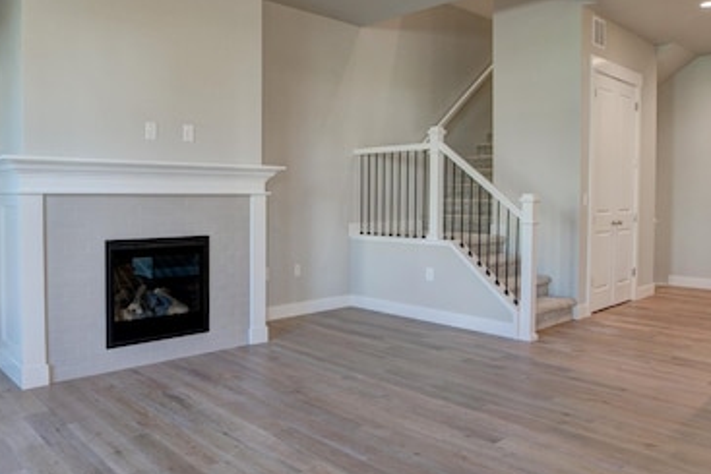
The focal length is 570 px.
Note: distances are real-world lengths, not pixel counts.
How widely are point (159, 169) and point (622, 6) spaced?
14.3 ft

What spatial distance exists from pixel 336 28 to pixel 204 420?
13.5 feet

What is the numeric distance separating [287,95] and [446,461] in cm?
366

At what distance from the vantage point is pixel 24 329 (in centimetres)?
313

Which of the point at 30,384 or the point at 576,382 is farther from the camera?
the point at 576,382

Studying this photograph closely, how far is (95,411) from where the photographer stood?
2862 millimetres

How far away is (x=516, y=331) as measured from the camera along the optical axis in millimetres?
4699

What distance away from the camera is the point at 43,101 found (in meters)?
3.14

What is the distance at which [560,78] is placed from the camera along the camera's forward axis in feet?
17.6

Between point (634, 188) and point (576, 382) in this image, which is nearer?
point (576, 382)

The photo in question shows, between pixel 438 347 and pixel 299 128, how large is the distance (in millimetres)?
2377

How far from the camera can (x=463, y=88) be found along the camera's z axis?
7.15 m

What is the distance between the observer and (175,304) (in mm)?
3944

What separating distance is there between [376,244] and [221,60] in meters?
2.44

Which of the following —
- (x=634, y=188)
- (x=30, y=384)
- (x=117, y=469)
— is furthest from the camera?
(x=634, y=188)

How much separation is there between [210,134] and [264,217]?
0.77 meters

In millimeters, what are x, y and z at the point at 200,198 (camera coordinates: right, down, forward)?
(-1134, -282, 3980)

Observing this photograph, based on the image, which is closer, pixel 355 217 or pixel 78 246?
pixel 78 246

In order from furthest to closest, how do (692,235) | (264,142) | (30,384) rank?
(692,235)
(264,142)
(30,384)

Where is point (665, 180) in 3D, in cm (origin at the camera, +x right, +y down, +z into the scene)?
(387, -74, 782)

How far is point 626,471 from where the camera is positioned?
2.55m

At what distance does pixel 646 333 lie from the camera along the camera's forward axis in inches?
200

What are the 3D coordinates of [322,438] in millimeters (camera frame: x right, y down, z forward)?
(-171, 937, 2692)
